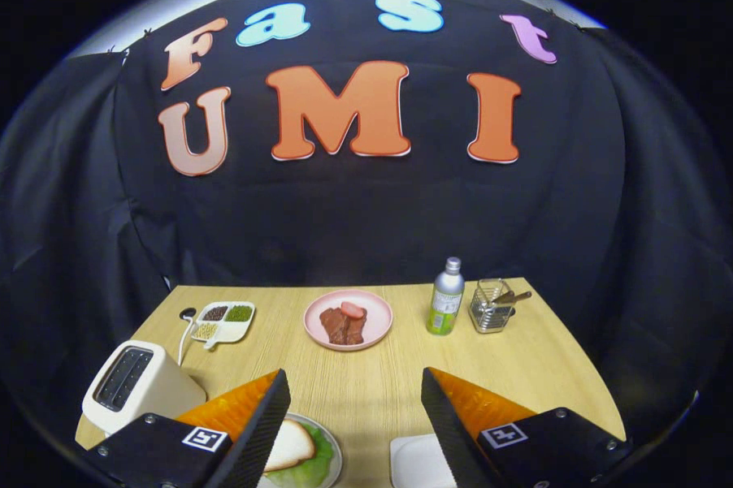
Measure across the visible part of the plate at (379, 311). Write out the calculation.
Actual span ≈ 20.7 cm
Opposite edges: (303, 320), (392, 320)
Span in pixels = 392 − 303 = 89 px
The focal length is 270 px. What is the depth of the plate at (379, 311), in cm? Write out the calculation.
Depth = focal length × actual span ÷ span in pixels = 270 × 20.7 ÷ 89 = 62.8 cm
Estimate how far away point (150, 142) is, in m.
0.661
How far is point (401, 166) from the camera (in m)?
0.647
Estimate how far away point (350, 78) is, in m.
0.502
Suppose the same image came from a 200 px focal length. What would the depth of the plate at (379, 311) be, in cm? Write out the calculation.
Depth = focal length × actual span ÷ span in pixels = 200 × 20.7 ÷ 89 = 46.5 cm
